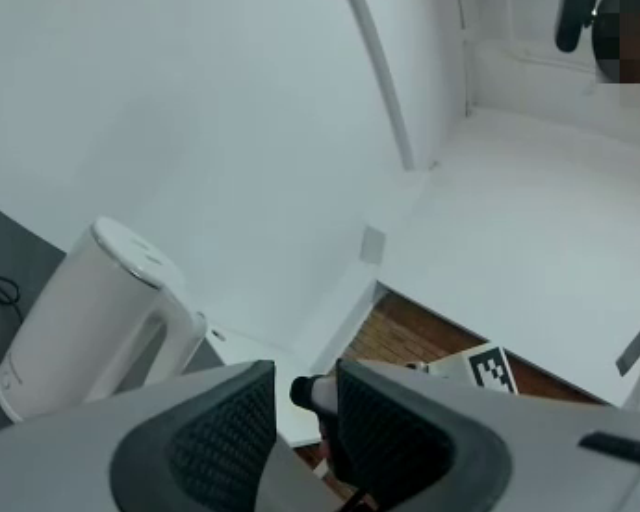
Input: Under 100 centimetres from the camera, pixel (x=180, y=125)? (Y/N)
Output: Y.
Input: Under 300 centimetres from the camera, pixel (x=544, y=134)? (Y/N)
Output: Y.
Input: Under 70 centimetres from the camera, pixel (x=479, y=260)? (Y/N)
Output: N.
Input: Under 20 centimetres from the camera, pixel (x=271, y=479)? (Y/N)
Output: N.
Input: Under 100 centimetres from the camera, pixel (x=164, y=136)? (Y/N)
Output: Y.
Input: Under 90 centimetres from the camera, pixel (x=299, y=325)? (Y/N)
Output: N.
